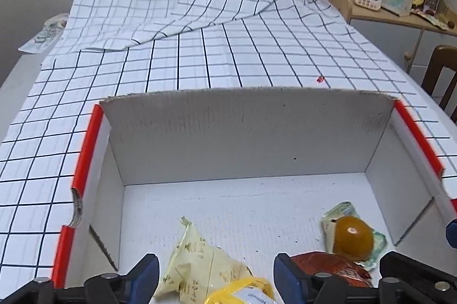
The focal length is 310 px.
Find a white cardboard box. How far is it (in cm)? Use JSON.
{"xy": [253, 165], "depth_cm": 31.4}
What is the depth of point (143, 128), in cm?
26.7
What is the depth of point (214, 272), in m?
0.22
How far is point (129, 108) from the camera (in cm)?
25.0
